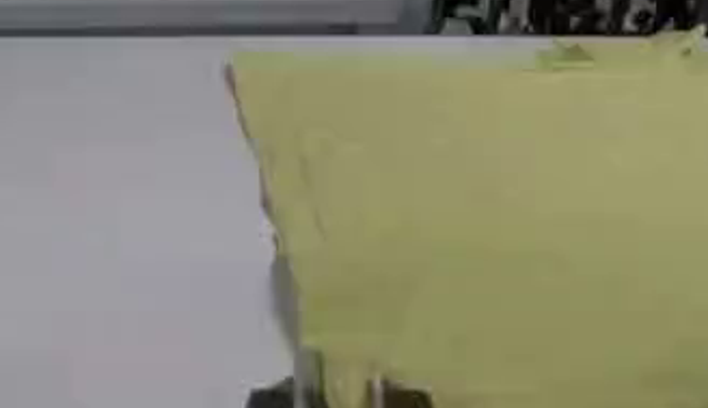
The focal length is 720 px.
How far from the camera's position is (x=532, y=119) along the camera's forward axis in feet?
1.653

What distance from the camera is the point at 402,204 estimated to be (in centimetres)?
37.4

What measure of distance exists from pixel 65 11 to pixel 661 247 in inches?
36.16

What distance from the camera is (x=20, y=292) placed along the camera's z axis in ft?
0.930

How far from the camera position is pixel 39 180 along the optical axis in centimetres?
37.2

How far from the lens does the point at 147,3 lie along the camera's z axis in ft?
3.413

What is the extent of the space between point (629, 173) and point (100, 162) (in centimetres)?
30.9

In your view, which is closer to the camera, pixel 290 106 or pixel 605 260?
pixel 605 260

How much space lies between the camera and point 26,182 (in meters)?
0.369

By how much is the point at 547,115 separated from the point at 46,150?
0.335 m

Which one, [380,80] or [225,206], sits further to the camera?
[380,80]

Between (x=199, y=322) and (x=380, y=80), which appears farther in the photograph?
(x=380, y=80)

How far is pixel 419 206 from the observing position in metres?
0.373

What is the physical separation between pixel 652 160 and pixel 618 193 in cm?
6.2

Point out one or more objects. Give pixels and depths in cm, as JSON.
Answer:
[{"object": "T-shirt", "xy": [618, 216], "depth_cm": 38.2}]

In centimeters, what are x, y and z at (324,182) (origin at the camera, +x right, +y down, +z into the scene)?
(-1.7, -1.1, 39.0)

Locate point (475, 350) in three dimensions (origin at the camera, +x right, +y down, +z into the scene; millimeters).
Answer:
(46, 56, 275)

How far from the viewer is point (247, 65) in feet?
1.822
